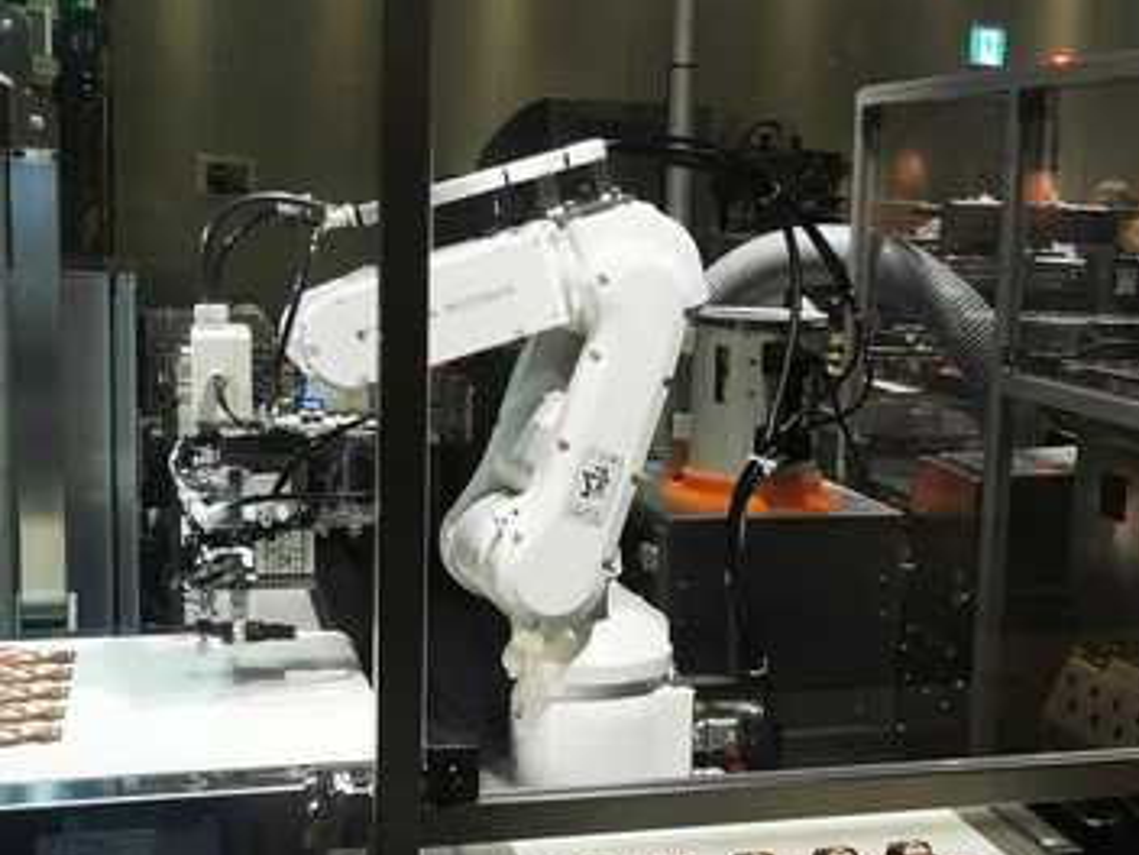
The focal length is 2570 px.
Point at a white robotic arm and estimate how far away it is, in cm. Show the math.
Location: (554, 467)
Opposite edges: (522, 228), (600, 778)
Span in the image = sqrt((600 - 522)^2 + (778 - 228)^2) = 556 px
True span ≈ 63.2 cm
Distance = focal length * true span / span in the image = 2570 * 63.2 / 556 = 292.1 cm
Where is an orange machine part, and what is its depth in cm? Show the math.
Location: (762, 500)
Opposite edges: (664, 490), (842, 497)
Span in the image = sqrt((842 - 664)^2 + (497 - 490)^2) = 178 px
True span ≈ 26.5 cm
Distance = focal length * true span / span in the image = 2570 * 26.5 / 178 = 382.6 cm
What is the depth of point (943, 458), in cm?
461.4
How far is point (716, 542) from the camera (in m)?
3.705
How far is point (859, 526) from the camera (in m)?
3.801
